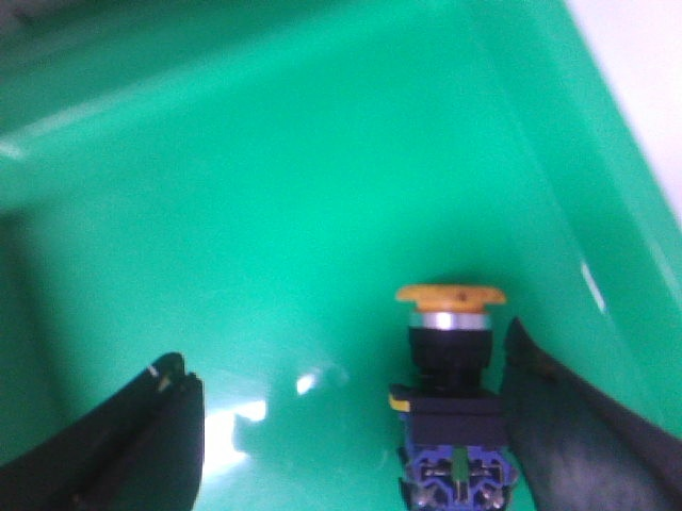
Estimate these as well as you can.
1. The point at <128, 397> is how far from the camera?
Roughly 9.2 cm.
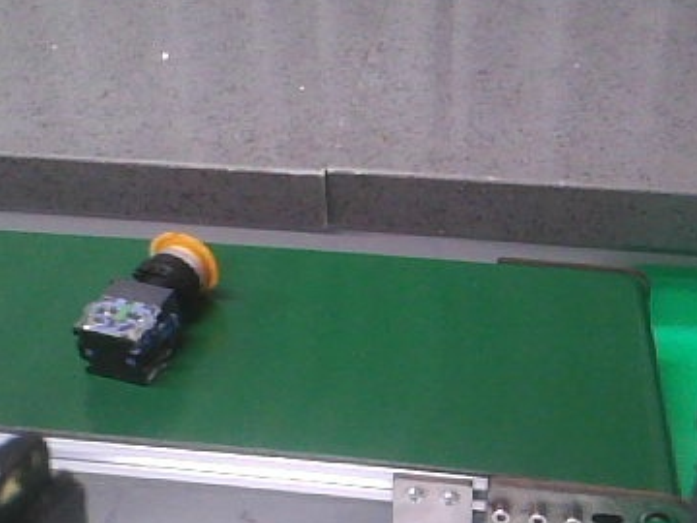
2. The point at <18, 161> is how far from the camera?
Roughly 57.4 cm.
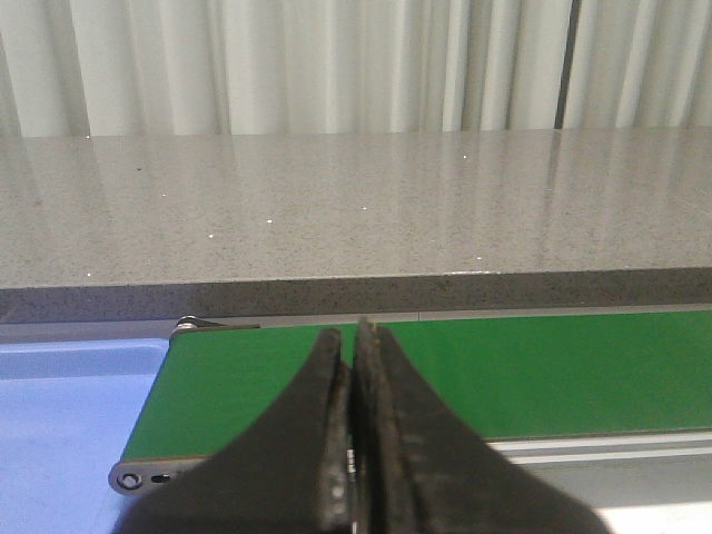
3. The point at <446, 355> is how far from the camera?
Roughly 45.5 cm.
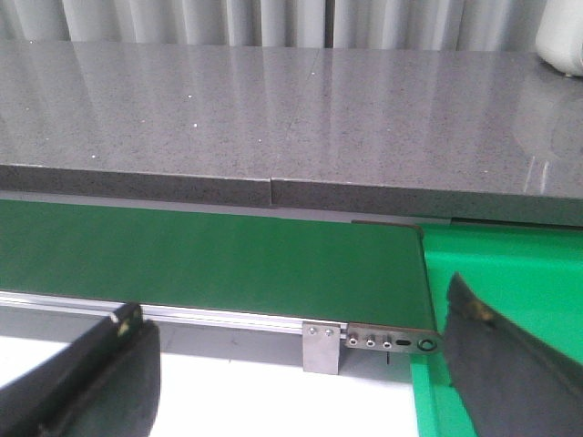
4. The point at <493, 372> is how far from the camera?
Roughly 9.1 cm.
